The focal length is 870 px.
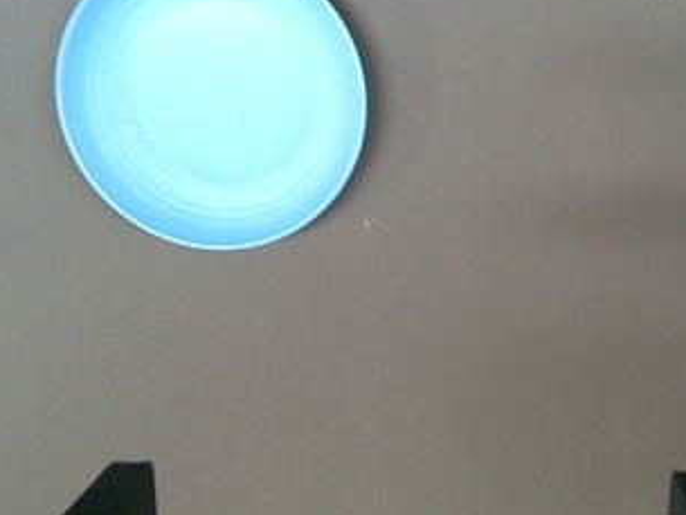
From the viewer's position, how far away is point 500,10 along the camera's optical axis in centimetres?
54.3

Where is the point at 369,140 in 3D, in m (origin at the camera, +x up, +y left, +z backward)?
(0.079, -0.019, -0.584)

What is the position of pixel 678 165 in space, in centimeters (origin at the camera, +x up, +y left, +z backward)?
(6.1, -22.4, -55.7)

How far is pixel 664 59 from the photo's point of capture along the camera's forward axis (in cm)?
53.6

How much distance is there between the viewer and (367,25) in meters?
0.560

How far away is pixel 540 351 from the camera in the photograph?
0.614 m

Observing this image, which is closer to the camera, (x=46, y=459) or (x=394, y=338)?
(x=394, y=338)

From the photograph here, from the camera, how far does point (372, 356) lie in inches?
24.96

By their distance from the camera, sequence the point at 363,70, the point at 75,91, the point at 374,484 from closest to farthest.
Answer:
1. the point at 363,70
2. the point at 75,91
3. the point at 374,484

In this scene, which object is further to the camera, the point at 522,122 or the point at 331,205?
the point at 331,205

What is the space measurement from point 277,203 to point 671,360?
29.7cm

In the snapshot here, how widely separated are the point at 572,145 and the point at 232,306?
263 mm

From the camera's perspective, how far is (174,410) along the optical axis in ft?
2.202

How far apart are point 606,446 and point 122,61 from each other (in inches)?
16.99

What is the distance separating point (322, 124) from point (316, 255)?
3.71 inches

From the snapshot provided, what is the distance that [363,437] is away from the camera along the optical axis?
656 mm

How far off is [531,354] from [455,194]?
129mm

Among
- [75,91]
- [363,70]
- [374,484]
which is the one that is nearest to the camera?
[363,70]

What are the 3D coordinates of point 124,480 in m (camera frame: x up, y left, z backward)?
(-0.036, 0.035, -0.151)

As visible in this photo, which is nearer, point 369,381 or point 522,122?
point 522,122

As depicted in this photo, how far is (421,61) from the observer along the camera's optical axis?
0.562 metres

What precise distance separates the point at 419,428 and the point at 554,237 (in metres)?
0.175

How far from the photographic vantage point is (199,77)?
585 mm
